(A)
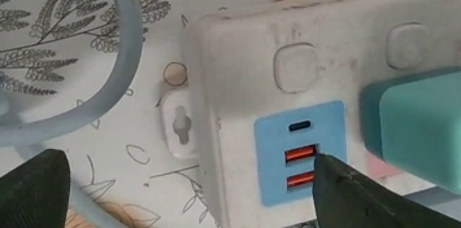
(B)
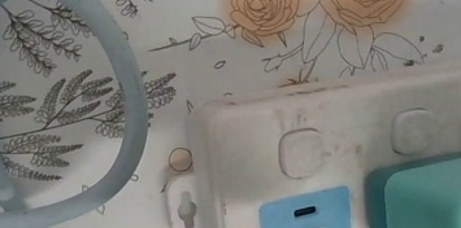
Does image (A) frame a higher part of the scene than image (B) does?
No
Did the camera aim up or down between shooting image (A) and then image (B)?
Up
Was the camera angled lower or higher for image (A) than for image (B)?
Lower
